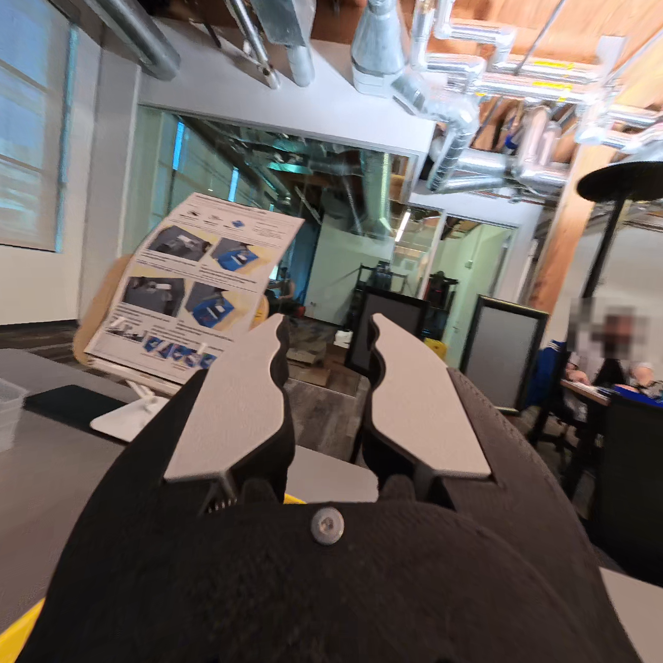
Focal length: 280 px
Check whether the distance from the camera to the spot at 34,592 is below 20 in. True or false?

True.

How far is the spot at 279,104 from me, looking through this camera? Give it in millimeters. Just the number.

2613

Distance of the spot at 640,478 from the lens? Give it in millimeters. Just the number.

780

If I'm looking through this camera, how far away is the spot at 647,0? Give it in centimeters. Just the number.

189.3

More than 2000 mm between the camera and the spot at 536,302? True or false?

True.

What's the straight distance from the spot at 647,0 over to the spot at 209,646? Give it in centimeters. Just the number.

366.5

